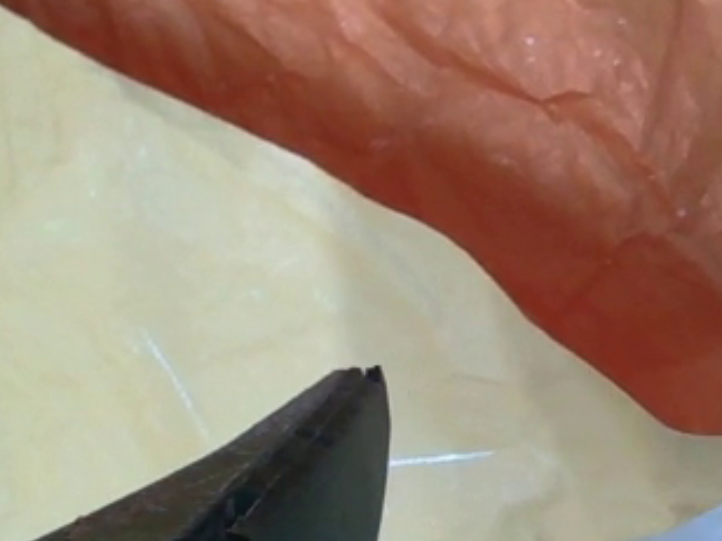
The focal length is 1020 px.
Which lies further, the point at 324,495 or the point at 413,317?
the point at 413,317

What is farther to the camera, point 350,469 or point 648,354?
point 648,354

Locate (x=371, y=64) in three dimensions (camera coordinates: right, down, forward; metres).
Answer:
(0.003, -0.045, 0.227)

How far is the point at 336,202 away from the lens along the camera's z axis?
234 millimetres

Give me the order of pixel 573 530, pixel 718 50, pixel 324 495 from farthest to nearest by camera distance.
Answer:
pixel 573 530
pixel 718 50
pixel 324 495

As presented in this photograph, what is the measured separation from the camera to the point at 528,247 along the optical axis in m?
0.21

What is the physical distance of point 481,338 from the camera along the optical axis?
0.22 metres

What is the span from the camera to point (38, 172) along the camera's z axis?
26.8cm

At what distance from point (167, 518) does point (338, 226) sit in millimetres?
144

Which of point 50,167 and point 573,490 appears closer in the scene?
point 573,490

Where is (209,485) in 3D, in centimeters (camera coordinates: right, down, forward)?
(-1.4, 2.0, 10.3)

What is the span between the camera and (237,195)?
24.9 cm

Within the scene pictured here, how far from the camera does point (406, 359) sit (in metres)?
0.23

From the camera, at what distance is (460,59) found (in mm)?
215

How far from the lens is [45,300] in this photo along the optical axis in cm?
27.9

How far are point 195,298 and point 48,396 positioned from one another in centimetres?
5.3

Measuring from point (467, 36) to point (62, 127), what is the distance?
0.10 m

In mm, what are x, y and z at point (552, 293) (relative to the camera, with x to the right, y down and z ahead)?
(40, 5, 209)

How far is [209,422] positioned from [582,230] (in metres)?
0.11

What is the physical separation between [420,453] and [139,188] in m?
0.09

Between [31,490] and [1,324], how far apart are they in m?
0.04

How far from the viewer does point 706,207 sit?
0.621 feet

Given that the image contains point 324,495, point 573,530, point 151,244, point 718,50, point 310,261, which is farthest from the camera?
point 151,244
